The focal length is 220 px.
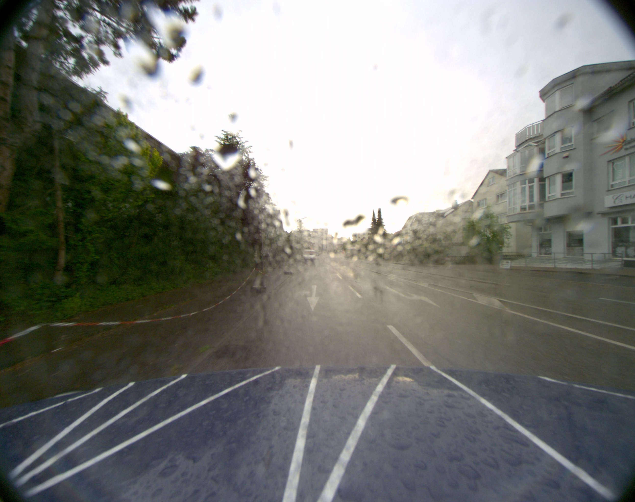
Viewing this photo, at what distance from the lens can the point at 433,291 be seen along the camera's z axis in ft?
30.0

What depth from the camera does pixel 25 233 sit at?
4.92 metres

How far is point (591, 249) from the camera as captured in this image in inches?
548

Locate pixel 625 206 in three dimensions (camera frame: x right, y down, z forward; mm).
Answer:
(16467, -2520, 11962)

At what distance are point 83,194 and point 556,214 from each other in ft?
79.3

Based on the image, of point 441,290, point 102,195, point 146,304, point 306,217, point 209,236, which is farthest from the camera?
point 306,217

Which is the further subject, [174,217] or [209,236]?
[209,236]

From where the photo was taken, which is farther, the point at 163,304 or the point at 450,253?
the point at 450,253

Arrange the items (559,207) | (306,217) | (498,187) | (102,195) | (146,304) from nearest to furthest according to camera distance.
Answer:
(102,195) < (146,304) < (559,207) < (498,187) < (306,217)

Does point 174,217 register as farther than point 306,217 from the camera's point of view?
No

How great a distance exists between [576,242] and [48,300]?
30046 mm

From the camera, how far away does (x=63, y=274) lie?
6210 mm

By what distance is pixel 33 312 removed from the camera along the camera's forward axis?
15.7 feet

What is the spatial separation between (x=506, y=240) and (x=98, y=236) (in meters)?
36.2

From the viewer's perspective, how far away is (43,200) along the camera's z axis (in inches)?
234

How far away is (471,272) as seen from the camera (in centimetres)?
1630

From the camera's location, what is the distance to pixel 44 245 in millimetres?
5091

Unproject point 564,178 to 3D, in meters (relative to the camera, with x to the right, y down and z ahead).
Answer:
(17.62, -5.37, 15.99)

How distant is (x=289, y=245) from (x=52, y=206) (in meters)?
24.2

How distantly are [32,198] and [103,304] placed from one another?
120 inches

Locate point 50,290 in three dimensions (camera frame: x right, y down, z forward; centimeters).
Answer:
(-674, 93, 560)

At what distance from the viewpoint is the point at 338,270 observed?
21.5 meters

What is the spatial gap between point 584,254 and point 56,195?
83.4ft
